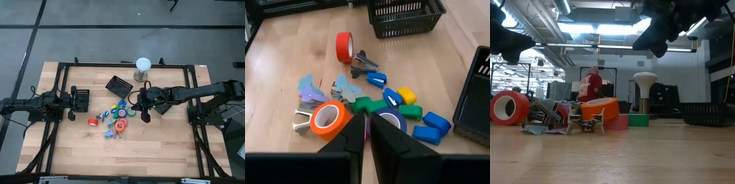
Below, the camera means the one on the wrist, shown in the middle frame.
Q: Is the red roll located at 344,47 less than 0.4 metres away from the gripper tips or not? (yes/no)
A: Yes.
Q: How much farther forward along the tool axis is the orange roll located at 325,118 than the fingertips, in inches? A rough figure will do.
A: 6 inches.
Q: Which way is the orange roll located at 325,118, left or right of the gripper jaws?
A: Left.
